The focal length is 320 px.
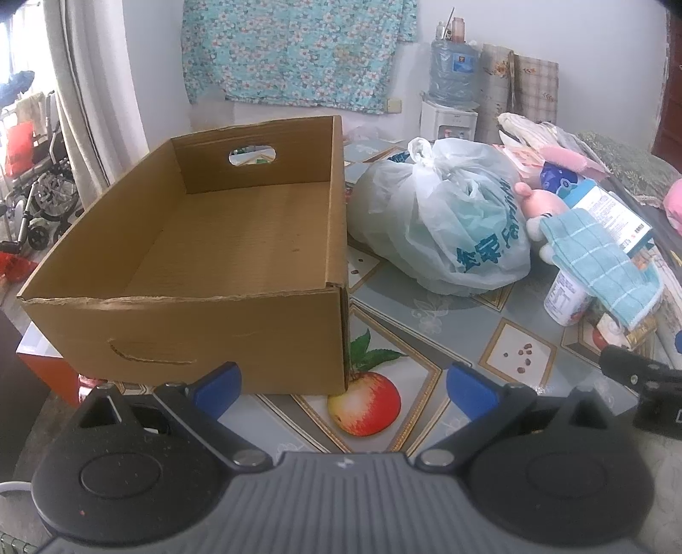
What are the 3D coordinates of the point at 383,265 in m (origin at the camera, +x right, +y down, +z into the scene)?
(0.043, -0.026, 0.349)

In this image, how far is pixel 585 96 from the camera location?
4.562 ft

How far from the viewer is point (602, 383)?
22.5 cm

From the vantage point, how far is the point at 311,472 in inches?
2.21

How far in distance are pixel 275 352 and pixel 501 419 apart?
148 millimetres

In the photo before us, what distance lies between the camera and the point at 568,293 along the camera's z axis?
25.6 cm

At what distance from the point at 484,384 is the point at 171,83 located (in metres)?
1.974

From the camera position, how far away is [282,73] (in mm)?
1512

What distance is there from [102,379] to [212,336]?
0.569 ft

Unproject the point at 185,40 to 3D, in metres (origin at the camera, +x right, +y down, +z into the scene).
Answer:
(-0.931, -1.460, 1.275)

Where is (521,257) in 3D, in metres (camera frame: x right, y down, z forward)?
(0.180, -0.033, 0.290)

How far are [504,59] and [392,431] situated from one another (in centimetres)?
194.6

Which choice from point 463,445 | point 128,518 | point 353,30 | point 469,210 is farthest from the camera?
point 353,30

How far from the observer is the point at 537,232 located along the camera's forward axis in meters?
0.283

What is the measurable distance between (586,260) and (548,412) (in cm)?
23.9

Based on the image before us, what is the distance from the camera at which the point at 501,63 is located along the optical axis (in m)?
1.297

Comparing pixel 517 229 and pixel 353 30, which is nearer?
pixel 517 229

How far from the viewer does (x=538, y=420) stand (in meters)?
0.076

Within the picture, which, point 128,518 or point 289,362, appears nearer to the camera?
point 128,518

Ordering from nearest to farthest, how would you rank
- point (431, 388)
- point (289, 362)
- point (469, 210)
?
point (289, 362) < point (431, 388) < point (469, 210)

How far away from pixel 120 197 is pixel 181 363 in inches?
10.16

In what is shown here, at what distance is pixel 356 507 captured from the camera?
47 mm

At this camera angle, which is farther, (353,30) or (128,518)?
(353,30)
